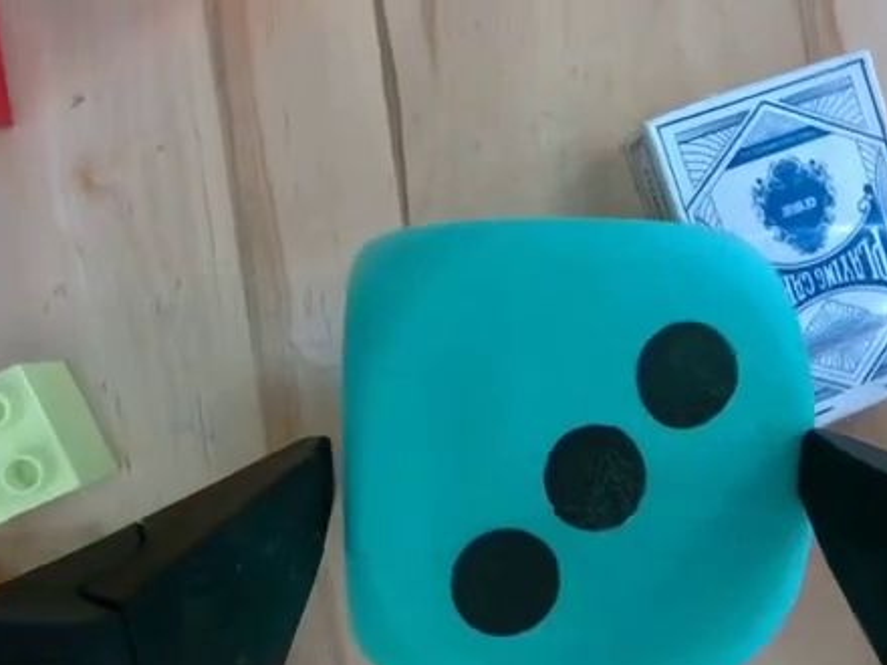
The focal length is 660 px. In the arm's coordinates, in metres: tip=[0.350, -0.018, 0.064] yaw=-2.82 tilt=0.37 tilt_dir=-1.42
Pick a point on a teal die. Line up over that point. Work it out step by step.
Teal die: at (573, 464)
Spot straight below the gripper: (584, 471)
Error right in the image ≈ -0.003 m
Error up in the image ≈ 0.002 m
Image right, in the arm's axes = (cos(yaw), sin(yaw)) = (cos(-2.82), sin(-2.82)) = (-0.949, -0.316)
Image up, in the arm's axes = (-sin(yaw), cos(yaw)) = (0.316, -0.949)
Move = error right × image right + error up × image up = -0.003 × (-0.949, -0.316) + 0.002 × (0.316, -0.949) = (0.003, -0.001) m
Target = tip + move = (0.350, -0.018) + (0.003, -0.001) = (0.353, -0.019) m
Length of the move = √(0.003² + (-0.001)²) = 0.003 m
Lined up already (within 0.02 m)? 0.003 < 0.02, so yes
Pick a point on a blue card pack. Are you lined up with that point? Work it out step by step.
Blue card pack: at (807, 212)
Spot straight below the gripper: (584, 471)
Error right in the image ≈ 0.071 m
Error up in the image ≈ 0.060 m
Image right, in the arm's axes = (cos(yaw), sin(yaw)) = (cos(-2.82), sin(-2.82)) = (-0.949, -0.316)
Image up, in the arm's axes = (-sin(yaw), cos(yaw)) = (0.316, -0.949)
Move = error right × image right + error up × image up = 0.071 × (-0.949, -0.316) + 0.060 × (0.316, -0.949) = (-0.048, -0.079) m
Target = tip + move = (0.350, -0.018) + (-0.048, -0.079) = (0.302, -0.097) m
Length of the move = √((-0.048)² + (-0.079)²) = 0.092 m
Lined up (within 0.02 m)? 0.092 ≥ 0.02, so no
